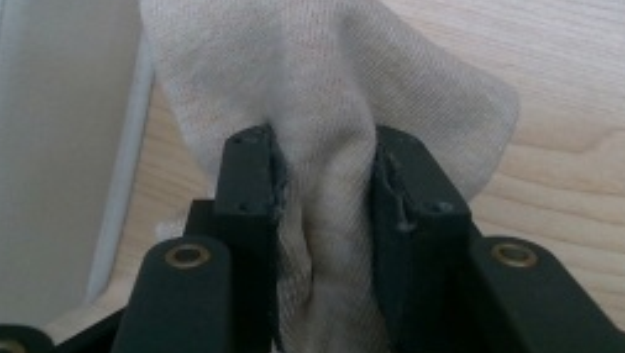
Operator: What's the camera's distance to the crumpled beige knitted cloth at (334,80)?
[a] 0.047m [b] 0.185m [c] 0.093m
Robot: [c]
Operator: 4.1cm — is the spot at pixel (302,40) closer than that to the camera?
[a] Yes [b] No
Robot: [b]
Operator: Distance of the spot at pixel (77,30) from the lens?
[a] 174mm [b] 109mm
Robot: [a]
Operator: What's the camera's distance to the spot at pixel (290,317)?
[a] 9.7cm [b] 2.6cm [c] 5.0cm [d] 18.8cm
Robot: [a]
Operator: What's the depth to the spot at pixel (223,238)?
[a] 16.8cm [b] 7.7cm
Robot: [b]
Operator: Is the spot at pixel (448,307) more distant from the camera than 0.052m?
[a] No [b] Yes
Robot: [b]
